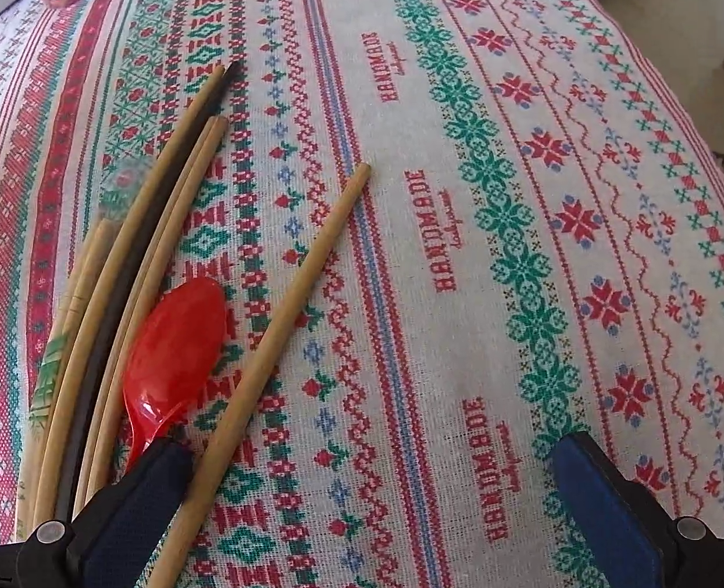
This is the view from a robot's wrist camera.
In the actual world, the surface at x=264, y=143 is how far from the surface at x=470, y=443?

11.4 cm.

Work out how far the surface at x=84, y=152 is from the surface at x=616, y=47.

23.9 cm.

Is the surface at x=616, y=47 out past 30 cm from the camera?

Nope.

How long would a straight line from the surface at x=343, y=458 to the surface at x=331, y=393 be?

1.8 cm.

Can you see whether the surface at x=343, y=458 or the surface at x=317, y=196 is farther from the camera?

The surface at x=317, y=196.

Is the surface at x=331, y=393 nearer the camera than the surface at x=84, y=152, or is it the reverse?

The surface at x=331, y=393.

